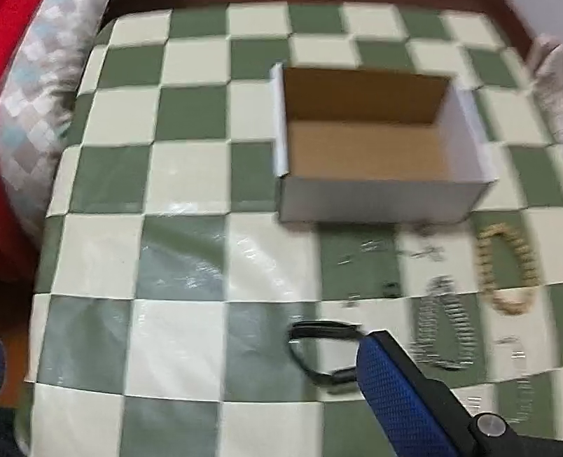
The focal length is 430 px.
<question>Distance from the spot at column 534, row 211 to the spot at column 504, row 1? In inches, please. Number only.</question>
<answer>48.5</answer>
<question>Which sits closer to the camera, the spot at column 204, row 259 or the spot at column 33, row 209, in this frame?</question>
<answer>spot at column 204, row 259</answer>
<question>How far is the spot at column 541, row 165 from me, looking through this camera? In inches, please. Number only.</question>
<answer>16.6</answer>
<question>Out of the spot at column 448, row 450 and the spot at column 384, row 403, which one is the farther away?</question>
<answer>spot at column 384, row 403</answer>
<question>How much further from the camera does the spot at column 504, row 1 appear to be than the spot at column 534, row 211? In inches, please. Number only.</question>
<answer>32.0</answer>
